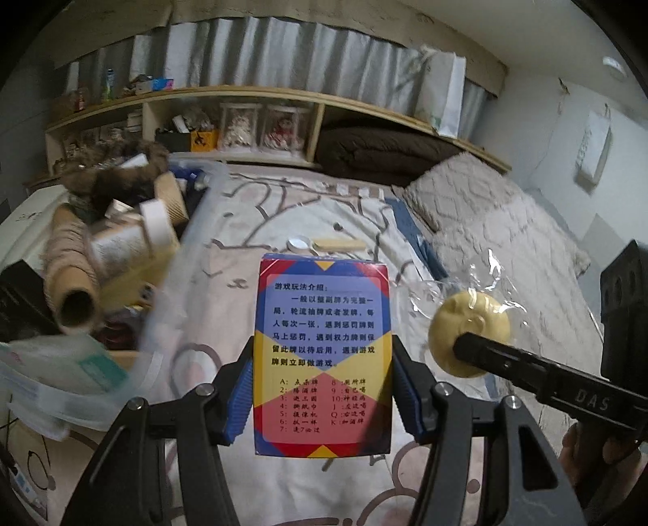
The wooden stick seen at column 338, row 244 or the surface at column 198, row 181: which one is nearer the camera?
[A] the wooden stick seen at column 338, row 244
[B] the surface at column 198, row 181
[B]
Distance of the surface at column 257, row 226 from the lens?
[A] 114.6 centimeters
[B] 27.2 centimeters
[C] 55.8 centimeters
[C]
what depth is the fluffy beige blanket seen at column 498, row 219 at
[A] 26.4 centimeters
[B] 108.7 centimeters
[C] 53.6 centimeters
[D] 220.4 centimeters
[C]
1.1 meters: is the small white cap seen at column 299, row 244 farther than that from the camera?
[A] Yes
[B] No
[B]
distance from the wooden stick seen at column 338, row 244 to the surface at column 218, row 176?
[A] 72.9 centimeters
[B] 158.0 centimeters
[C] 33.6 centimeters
[C]
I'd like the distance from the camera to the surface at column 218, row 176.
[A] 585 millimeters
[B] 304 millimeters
[B]
